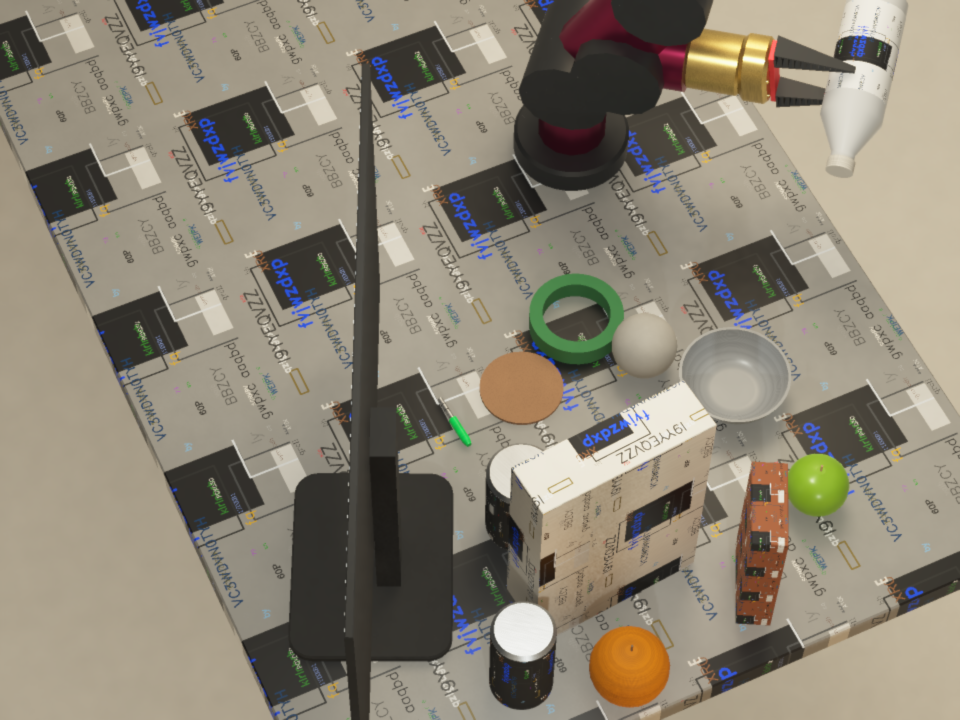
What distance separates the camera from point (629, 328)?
2764 mm

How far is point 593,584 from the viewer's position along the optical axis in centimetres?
258.5

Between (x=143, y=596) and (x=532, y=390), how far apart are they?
0.82m

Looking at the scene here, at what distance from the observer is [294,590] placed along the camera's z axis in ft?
8.71

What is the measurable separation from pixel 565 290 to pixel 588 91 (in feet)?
0.74

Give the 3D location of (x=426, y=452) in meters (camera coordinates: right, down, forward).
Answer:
(-0.058, 0.100, 2.757)

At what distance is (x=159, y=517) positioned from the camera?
11.273 feet

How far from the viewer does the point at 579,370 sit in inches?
110.80

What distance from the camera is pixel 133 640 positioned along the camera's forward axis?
3338 millimetres

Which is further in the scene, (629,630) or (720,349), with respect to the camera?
(720,349)

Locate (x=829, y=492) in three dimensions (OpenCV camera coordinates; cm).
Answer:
(36.7, 13.9, 267.1)

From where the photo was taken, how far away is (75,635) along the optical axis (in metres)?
3.34

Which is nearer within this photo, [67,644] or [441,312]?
[441,312]

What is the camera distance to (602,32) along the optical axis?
107.76 inches

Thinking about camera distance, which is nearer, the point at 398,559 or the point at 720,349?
the point at 398,559

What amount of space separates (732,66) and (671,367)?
339 mm

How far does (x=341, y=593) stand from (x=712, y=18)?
155.7 centimetres

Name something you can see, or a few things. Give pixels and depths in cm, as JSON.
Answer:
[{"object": "box", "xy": [610, 508], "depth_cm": 246.3}, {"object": "monitor", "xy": [375, 518], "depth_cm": 253.4}]
